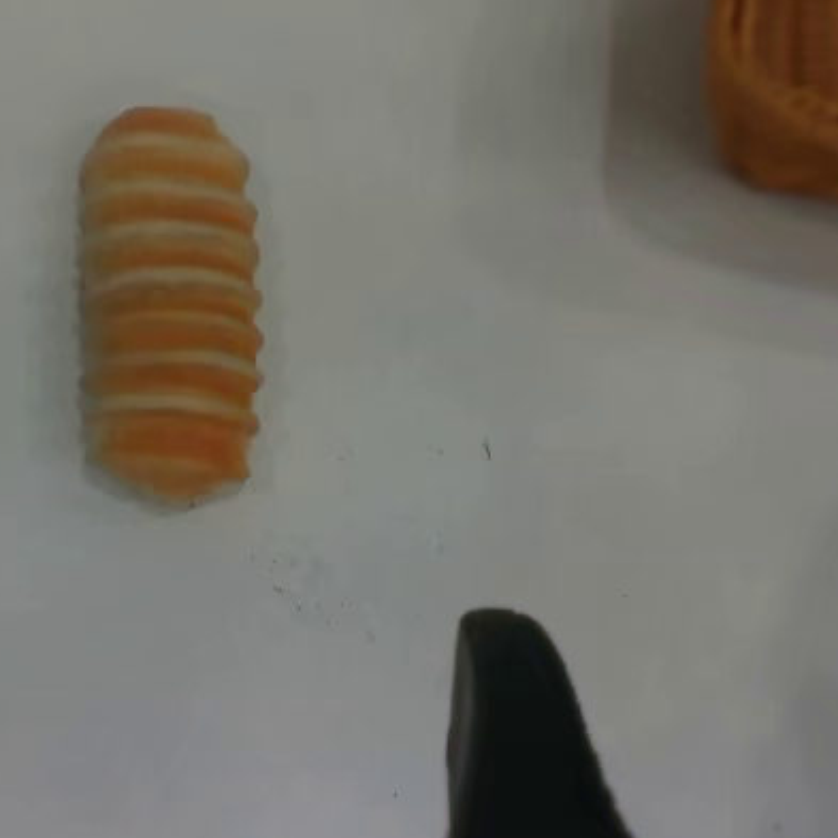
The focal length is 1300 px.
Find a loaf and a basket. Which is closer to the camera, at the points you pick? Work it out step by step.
Loaf: pixel (167, 303), depth ~ 41.2 cm
Basket: pixel (817, 43), depth ~ 50.6 cm
Depths: 41.2 < 50.6
Answer: loaf
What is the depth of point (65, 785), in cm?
40.1
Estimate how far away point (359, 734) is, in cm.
41.3
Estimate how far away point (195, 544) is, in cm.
43.4
